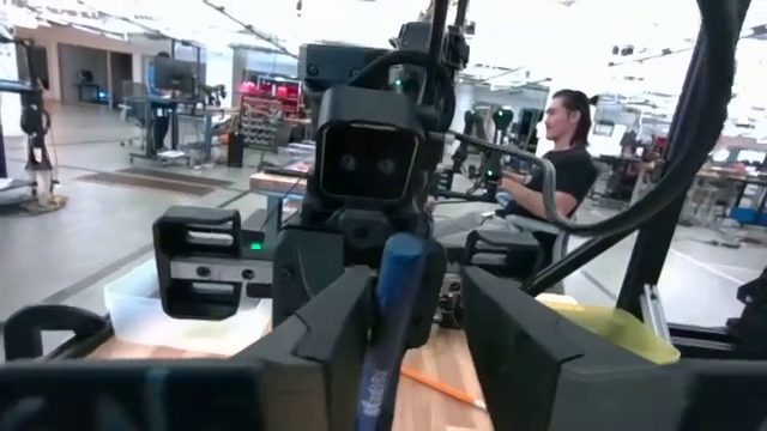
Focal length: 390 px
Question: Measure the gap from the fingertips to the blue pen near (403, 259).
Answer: Approx. 0.5 in

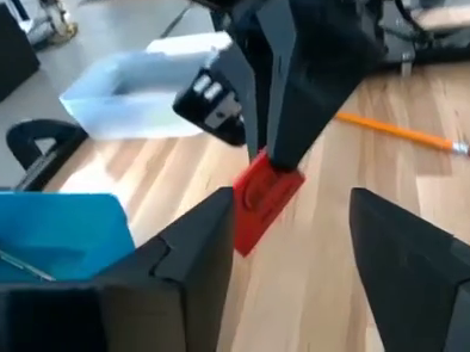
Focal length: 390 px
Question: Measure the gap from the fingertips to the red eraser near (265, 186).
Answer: Approx. 1.1 in

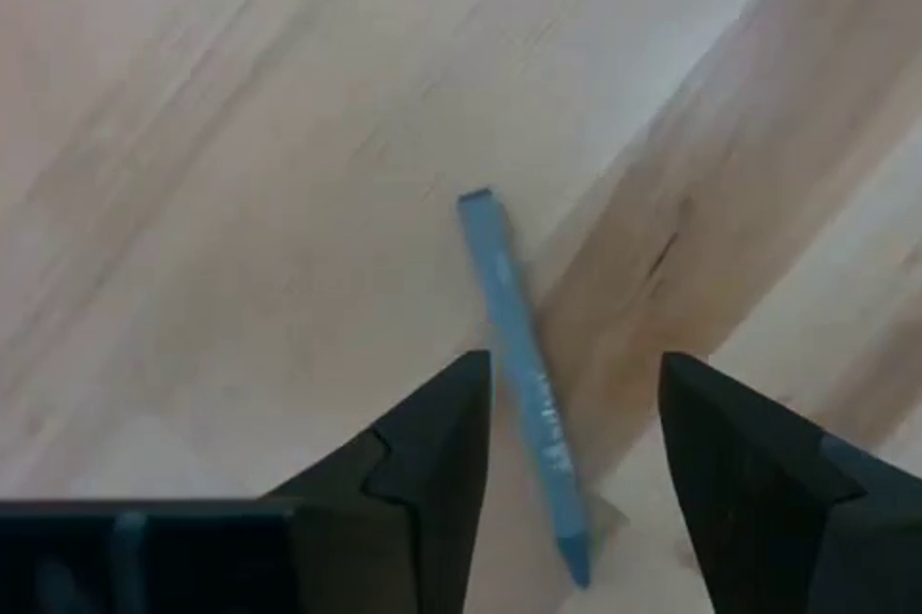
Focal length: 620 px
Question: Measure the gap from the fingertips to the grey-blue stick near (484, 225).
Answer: Approx. 1.6 in

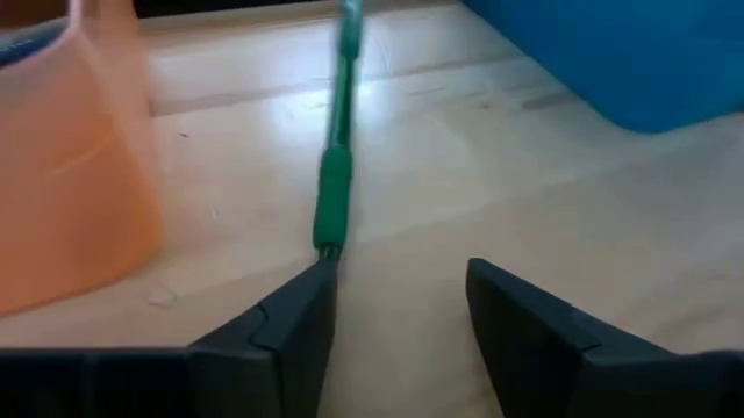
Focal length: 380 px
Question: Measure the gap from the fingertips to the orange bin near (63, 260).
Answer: Approx. 3.6 in

